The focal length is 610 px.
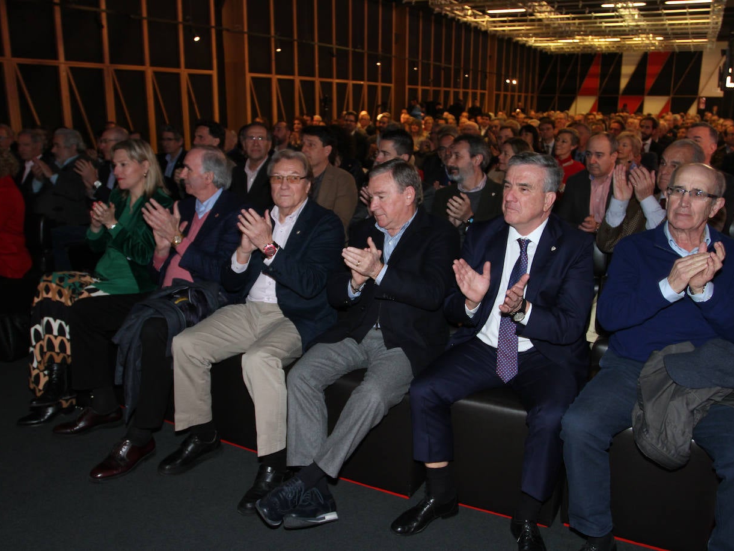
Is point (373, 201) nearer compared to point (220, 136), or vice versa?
point (373, 201)

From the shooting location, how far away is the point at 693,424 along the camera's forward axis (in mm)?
2060

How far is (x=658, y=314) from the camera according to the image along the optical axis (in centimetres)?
234

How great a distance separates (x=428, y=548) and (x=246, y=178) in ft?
12.6

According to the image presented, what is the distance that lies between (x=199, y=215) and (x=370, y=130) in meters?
7.83

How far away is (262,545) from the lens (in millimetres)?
2313

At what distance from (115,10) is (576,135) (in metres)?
6.94

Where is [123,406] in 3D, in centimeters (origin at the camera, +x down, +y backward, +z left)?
(72, -337, 133)

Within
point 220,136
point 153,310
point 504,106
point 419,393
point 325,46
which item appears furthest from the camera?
point 504,106

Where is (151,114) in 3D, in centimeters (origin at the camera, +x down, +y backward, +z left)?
(-259, -990, 348)

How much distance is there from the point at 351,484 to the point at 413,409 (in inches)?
23.0

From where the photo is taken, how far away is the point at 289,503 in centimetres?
237

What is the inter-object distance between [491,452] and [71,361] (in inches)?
86.4

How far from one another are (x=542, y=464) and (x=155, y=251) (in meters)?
2.23

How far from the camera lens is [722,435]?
78.9 inches

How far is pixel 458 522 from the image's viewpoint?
2.44 meters

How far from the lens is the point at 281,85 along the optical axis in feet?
41.0

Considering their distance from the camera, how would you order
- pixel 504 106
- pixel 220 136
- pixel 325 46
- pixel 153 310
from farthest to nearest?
pixel 504 106 > pixel 325 46 > pixel 220 136 > pixel 153 310

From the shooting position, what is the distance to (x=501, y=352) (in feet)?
8.17

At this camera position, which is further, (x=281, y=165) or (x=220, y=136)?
(x=220, y=136)

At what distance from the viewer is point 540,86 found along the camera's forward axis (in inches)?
1188

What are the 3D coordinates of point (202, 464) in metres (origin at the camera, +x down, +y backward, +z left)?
(0.88, -2.87, 0.77)

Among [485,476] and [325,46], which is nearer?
[485,476]
